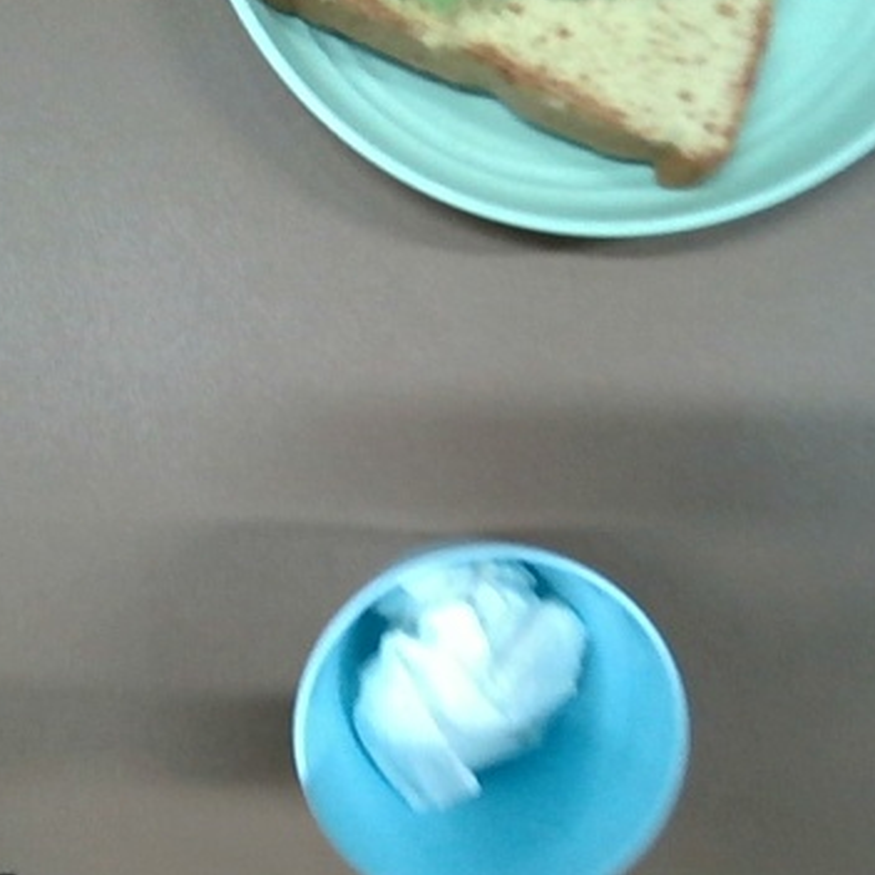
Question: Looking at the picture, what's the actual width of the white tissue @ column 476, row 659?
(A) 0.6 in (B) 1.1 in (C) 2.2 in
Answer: (C) 2.2 in

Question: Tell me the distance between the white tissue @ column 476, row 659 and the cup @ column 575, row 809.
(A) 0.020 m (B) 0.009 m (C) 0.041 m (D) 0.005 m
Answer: (C) 0.041 m

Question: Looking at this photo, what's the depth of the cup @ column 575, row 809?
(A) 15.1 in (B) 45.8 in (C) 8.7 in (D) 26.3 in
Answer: (C) 8.7 in

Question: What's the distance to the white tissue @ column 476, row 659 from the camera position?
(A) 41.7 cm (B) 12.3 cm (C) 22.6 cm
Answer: (C) 22.6 cm

